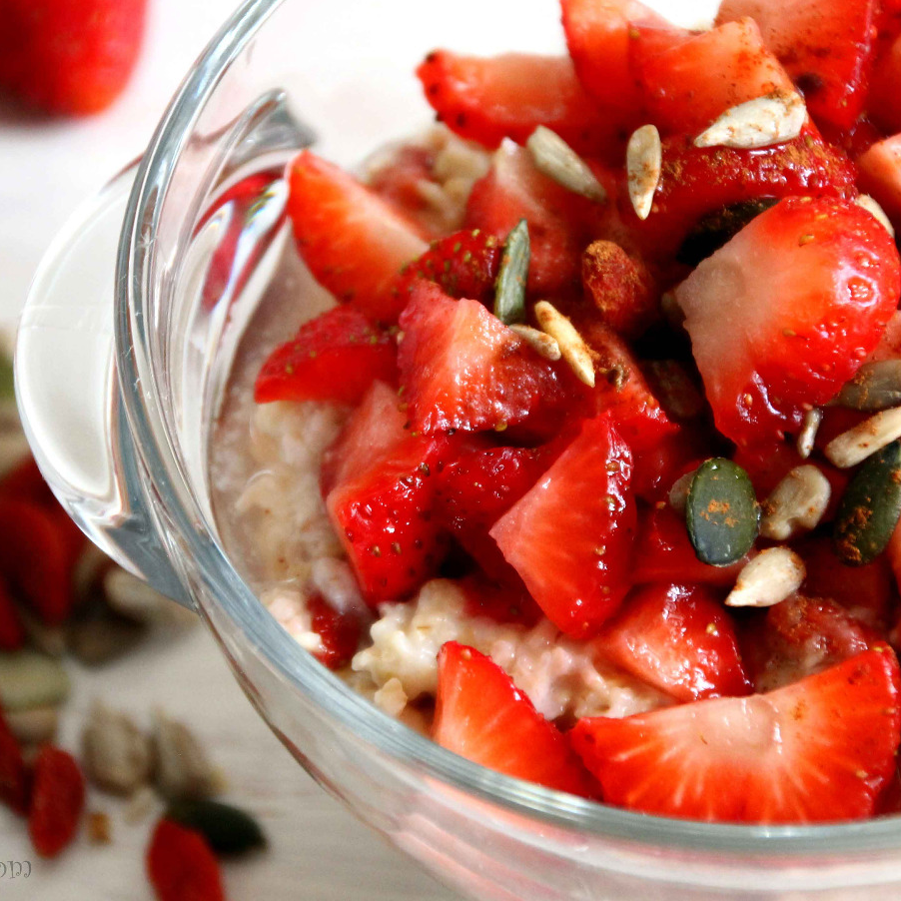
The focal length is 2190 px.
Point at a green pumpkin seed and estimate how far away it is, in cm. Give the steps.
Position in the image: (871, 505)
Edge pixels: (848, 563), (897, 441)
Size in pixels = sqrt((897 - 848)^2 + (563 - 441)^2) = 131 px
Physical size: about 1.2 cm
Distance from the camera = focal length * physical size / size in pixels = 2190 * 1.2 / 131 = 20.1 cm
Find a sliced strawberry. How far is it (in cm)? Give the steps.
Position in the image: (759, 749)
Edge pixels: (594, 772), (898, 730)
Size in pixels = sqrt((898 - 594)^2 + (772 - 730)^2) = 307 px
Physical size: about 2.7 cm
Distance from the camera = focal length * physical size / size in pixels = 2190 * 2.7 / 307 = 19.3 cm
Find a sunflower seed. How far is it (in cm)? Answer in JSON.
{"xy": [872, 436], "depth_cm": 20.7}
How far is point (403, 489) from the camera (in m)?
0.208
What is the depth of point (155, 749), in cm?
25.4
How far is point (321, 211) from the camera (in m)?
0.236
